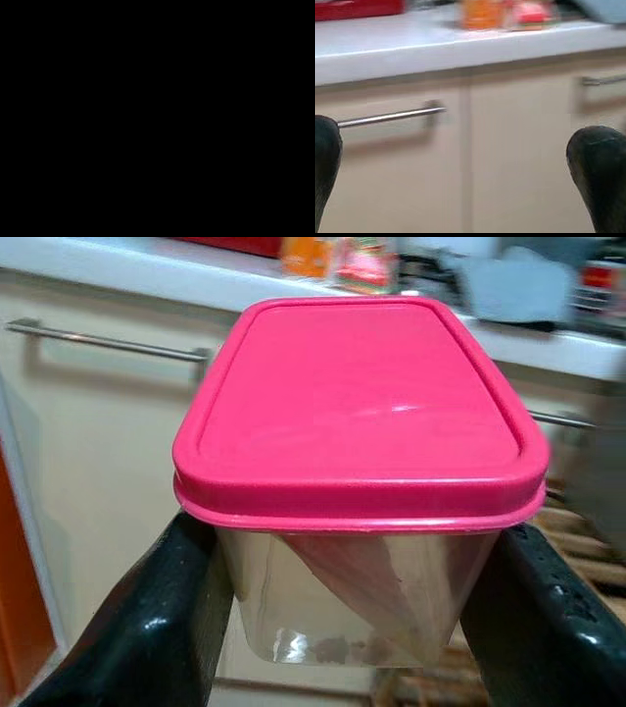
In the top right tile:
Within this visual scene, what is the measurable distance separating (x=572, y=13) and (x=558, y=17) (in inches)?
1.56

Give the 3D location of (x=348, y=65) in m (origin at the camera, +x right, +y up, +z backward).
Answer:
(-0.142, 0.059, -0.417)

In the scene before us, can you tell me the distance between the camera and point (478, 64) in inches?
18.96

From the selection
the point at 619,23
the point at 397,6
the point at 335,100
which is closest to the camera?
the point at 335,100

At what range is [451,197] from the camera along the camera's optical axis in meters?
0.57

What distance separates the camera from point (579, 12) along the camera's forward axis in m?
0.60

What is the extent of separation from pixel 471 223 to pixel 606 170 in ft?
1.77

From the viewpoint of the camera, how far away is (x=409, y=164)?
0.52 metres

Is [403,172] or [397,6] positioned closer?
[403,172]

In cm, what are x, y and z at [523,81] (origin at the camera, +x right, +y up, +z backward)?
(7.4, 5.0, -53.5)

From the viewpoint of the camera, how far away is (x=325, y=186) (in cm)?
8.9

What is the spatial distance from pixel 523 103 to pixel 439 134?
133mm

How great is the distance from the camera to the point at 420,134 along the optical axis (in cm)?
50.3

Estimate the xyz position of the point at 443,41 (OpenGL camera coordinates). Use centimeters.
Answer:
(-3.4, 9.5, -46.4)

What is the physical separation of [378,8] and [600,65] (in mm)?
450

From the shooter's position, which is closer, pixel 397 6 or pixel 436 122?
pixel 436 122

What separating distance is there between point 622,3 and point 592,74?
11.3 centimetres

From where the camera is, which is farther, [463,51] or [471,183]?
[471,183]

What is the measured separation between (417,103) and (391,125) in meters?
0.04

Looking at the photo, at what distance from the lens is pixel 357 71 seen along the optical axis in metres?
0.42

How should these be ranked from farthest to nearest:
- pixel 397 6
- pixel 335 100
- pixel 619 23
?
pixel 397 6, pixel 619 23, pixel 335 100

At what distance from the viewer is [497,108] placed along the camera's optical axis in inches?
21.11

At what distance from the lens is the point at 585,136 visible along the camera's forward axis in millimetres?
100
